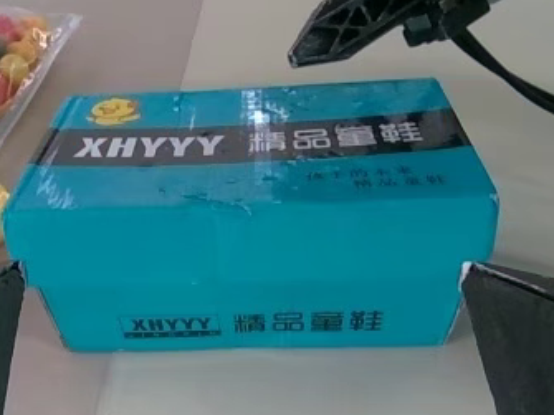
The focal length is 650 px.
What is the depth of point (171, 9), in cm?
60.4
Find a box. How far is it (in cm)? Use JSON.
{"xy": [250, 210], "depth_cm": 27.2}
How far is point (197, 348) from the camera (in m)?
0.35
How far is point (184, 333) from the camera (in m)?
0.34
